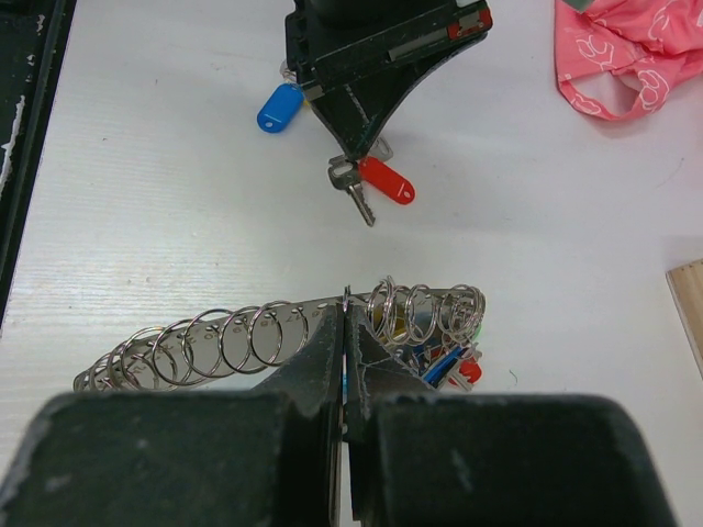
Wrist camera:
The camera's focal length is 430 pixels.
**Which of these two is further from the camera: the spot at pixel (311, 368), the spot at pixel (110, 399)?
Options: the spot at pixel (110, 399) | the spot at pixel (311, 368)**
the spot at pixel (311, 368)

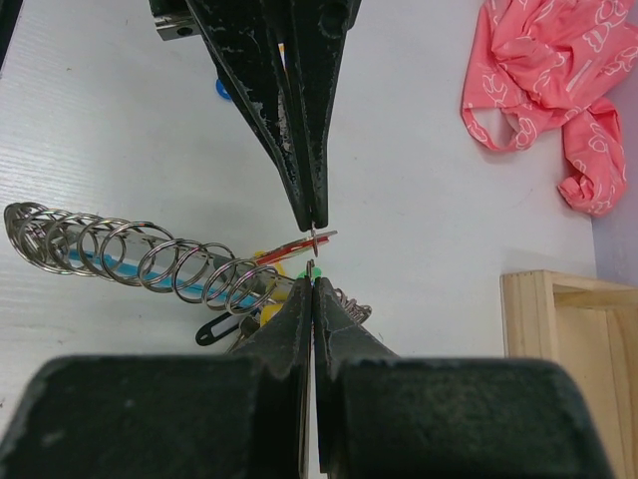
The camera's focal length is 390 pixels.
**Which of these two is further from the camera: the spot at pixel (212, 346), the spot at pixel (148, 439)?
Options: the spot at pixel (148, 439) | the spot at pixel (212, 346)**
the spot at pixel (212, 346)

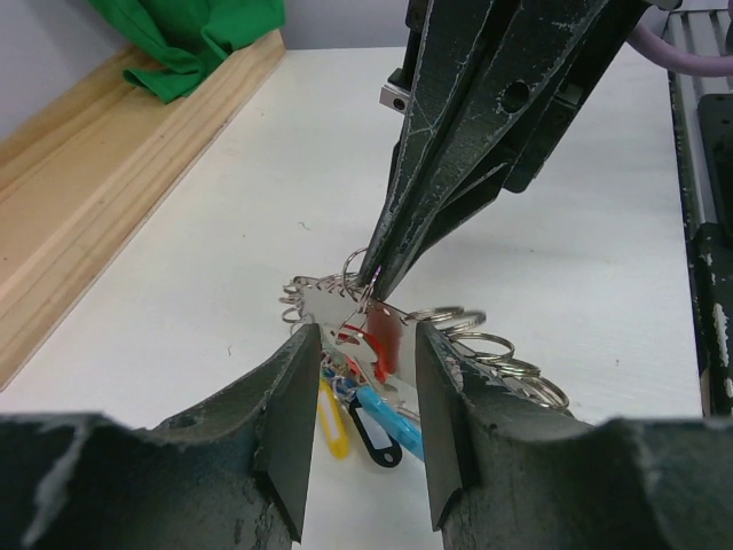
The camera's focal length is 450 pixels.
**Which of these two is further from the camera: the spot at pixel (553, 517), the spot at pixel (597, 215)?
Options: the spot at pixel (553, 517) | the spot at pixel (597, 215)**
the spot at pixel (597, 215)

